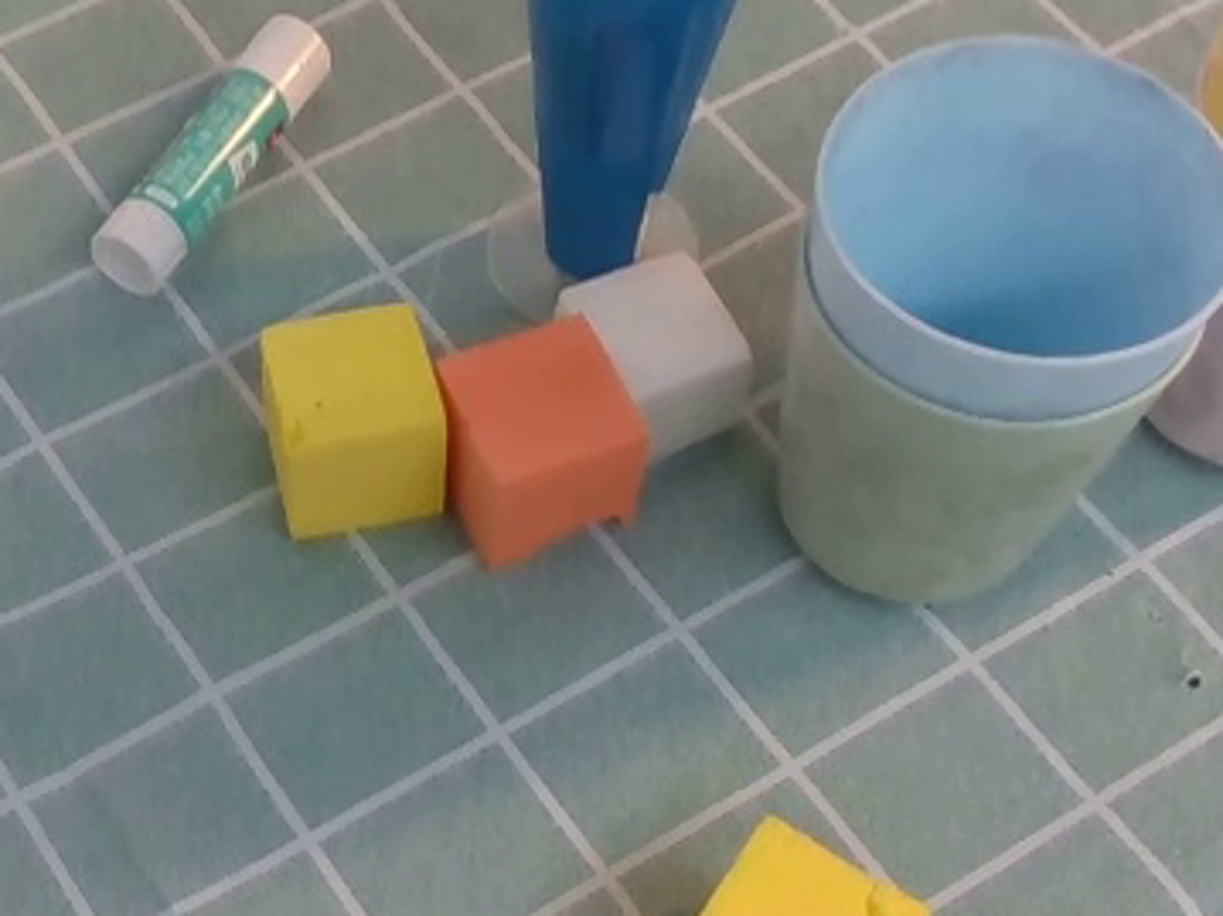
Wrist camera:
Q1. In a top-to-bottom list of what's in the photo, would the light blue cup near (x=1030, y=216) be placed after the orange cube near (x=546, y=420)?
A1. no

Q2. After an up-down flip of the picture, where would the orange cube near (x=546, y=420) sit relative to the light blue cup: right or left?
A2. left

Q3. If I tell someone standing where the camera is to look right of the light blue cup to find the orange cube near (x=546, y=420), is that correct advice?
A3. no

